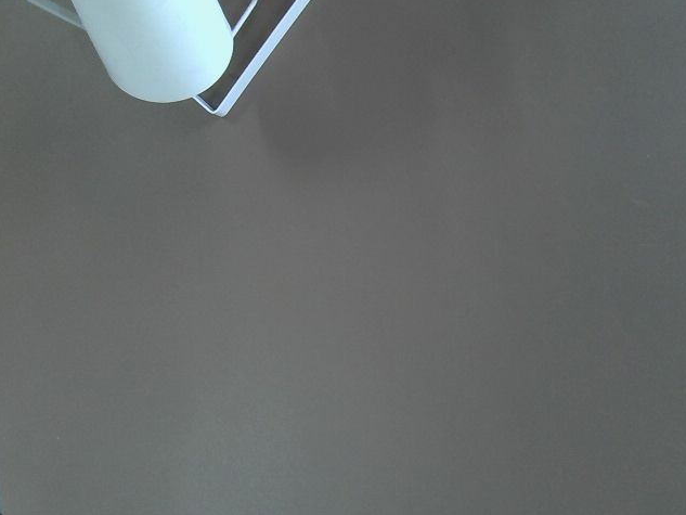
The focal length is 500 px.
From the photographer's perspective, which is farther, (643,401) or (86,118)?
(86,118)

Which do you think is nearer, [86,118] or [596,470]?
[596,470]

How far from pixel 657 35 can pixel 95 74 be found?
0.40 meters

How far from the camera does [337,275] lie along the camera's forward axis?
14.12 inches

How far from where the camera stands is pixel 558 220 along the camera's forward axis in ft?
1.07

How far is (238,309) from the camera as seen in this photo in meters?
0.38

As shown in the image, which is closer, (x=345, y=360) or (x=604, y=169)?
(x=604, y=169)

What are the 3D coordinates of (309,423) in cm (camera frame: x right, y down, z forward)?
(-2.4, 12.1, 36.6)

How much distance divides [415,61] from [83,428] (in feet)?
1.25

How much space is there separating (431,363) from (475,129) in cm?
16.1

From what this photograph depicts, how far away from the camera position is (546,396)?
334 mm

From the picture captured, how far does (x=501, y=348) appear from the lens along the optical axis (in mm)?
339

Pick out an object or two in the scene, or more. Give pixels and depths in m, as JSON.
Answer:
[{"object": "mug rack", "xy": [264, 51], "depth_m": 0.358}]

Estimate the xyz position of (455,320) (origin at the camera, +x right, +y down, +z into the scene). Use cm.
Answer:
(7.7, 4.3, 34.4)

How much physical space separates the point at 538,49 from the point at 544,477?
0.28 metres

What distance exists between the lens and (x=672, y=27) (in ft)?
1.01

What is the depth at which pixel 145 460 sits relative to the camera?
392 mm

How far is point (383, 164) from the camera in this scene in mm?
348
